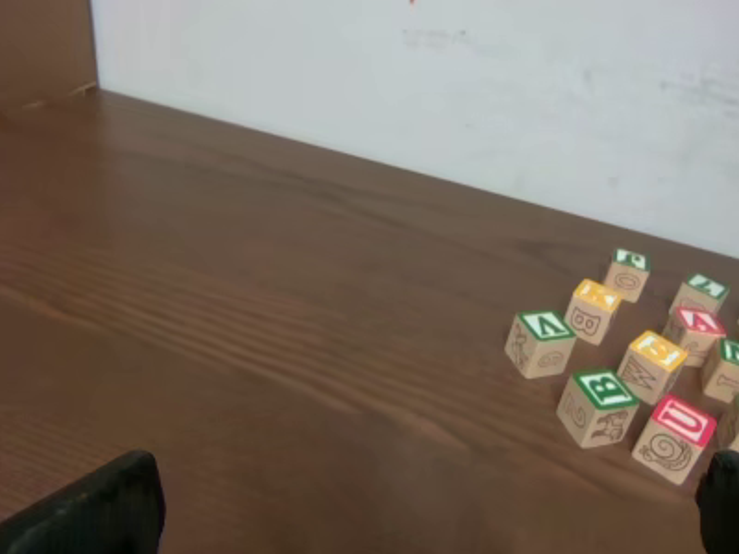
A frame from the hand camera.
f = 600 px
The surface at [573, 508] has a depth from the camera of 0.293 meters.
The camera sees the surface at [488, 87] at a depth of 0.569 meters.
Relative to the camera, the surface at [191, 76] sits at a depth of 0.672 meters.
